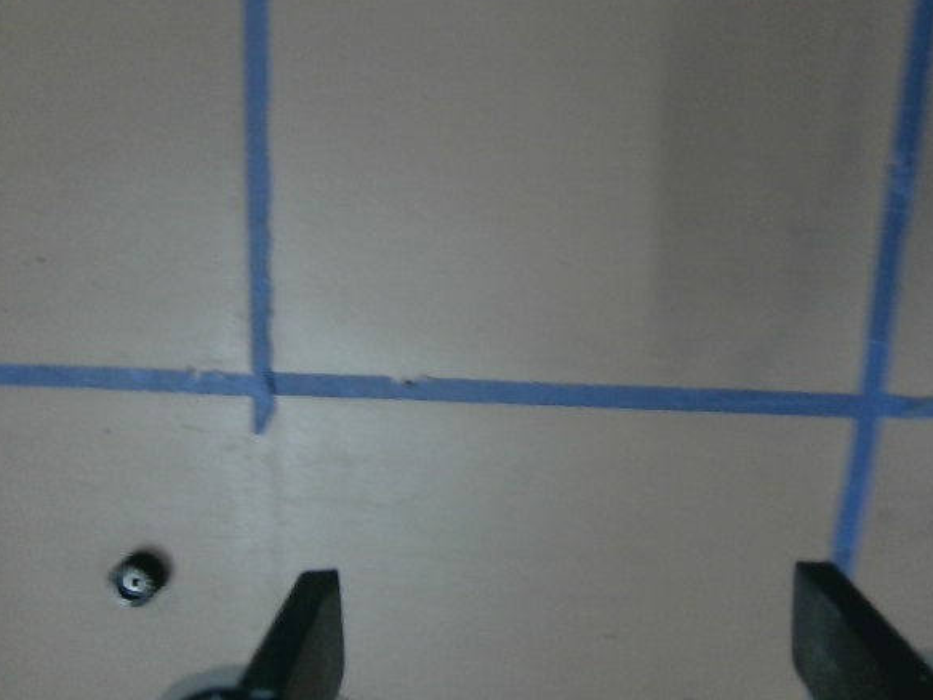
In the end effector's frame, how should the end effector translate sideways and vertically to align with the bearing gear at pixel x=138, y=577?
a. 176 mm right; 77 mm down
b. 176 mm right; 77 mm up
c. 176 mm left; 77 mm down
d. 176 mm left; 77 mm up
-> c
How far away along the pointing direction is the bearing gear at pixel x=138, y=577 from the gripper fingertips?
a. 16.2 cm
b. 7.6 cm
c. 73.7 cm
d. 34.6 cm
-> a
